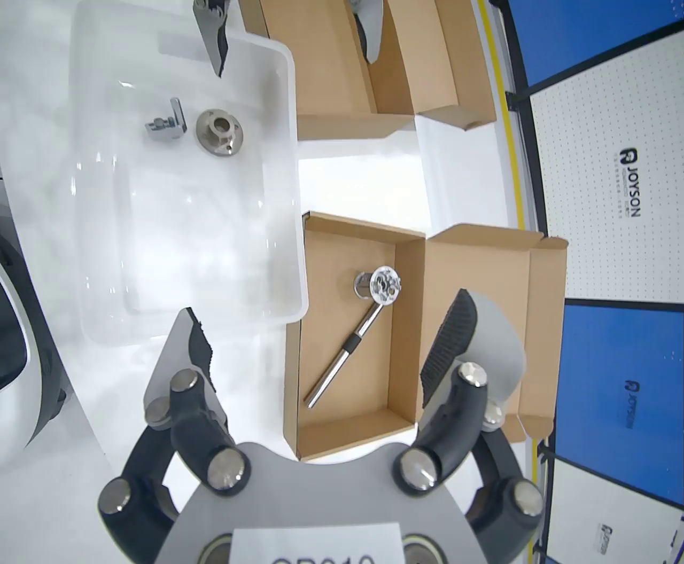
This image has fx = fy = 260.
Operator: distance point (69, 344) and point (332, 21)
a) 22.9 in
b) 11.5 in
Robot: a
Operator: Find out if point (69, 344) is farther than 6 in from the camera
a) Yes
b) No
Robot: a
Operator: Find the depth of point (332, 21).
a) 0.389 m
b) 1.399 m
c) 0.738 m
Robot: a
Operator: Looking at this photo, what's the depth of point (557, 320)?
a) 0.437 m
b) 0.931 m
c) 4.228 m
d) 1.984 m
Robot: a
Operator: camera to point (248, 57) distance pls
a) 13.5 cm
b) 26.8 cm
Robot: b
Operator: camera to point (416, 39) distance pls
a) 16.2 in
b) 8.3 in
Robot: a
